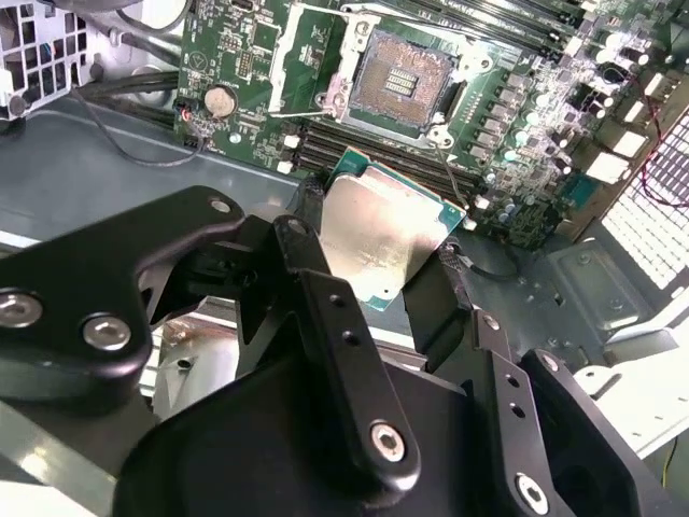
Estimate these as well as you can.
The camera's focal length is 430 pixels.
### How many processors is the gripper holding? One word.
One

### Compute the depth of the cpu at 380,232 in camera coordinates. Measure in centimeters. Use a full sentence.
The distance from the camera to the cpu at 380,232 is 14.4cm.

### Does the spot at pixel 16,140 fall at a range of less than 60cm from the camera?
Yes

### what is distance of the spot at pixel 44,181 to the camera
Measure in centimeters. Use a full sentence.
In this image, the depth of the spot at pixel 44,181 is roughly 23.5cm.

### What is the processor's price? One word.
Unknown

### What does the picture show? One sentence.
A black robotic gripper holds a computer processor near an empty socket on a green circuit board inside a metal case.

